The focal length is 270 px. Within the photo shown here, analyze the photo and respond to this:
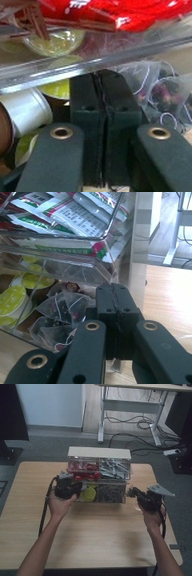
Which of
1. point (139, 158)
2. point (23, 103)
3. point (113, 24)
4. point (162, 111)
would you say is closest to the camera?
point (113, 24)

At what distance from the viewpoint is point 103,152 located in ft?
0.30

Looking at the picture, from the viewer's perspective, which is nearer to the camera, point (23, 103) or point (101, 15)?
point (101, 15)

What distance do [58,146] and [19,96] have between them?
131 millimetres

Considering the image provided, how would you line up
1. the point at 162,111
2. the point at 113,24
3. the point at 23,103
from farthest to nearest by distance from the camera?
the point at 162,111 → the point at 23,103 → the point at 113,24

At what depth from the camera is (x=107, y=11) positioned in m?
0.06

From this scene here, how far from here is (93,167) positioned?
3.48 inches

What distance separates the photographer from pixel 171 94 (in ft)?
0.91

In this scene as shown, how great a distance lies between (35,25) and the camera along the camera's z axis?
61 millimetres

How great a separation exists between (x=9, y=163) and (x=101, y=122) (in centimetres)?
12.4

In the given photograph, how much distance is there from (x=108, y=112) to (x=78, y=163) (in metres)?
0.03

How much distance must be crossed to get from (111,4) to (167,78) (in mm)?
235

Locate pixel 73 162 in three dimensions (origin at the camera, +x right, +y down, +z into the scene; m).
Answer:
(-0.006, 0.016, 0.066)

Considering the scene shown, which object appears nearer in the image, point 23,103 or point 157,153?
point 157,153

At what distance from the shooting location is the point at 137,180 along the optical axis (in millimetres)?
80

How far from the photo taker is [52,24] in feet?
0.21

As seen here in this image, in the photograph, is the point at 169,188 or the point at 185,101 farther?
the point at 185,101

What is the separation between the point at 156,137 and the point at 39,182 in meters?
0.04

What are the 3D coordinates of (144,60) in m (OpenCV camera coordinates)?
(0.049, -0.036, 0.280)

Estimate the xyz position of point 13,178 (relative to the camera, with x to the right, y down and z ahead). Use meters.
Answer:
(-0.020, 0.020, 0.065)

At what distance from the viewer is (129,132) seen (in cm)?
8.8

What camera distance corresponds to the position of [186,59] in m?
0.30

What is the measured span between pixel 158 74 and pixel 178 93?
1.08 inches
